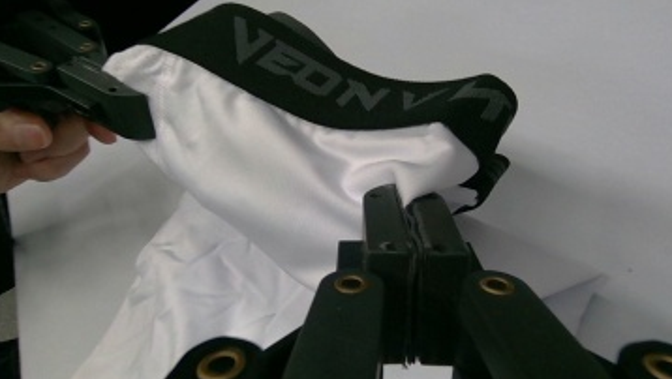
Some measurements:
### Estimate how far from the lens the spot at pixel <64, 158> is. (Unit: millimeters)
257 millimeters.

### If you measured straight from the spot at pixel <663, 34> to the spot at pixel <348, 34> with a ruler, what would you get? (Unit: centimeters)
21.1 centimeters.

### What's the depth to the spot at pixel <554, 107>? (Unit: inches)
7.9 inches.

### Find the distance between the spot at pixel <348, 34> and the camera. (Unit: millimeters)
330 millimeters.

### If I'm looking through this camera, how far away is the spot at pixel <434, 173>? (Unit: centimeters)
10.2 centimeters.

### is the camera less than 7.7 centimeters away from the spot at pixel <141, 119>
Nope.

